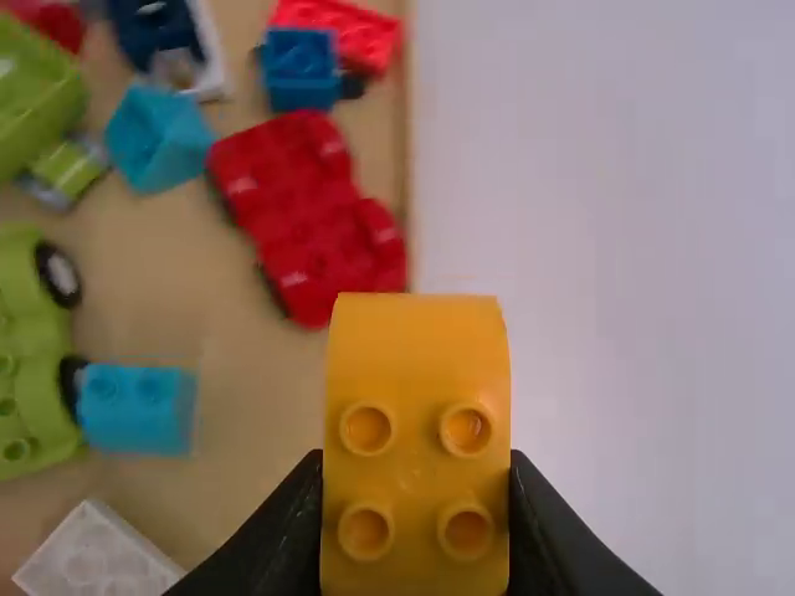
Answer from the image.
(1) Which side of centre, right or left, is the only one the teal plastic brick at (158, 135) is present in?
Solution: left
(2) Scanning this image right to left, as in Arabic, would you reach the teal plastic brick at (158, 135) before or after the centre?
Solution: after
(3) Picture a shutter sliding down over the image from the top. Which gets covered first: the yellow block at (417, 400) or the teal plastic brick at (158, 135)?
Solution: the teal plastic brick
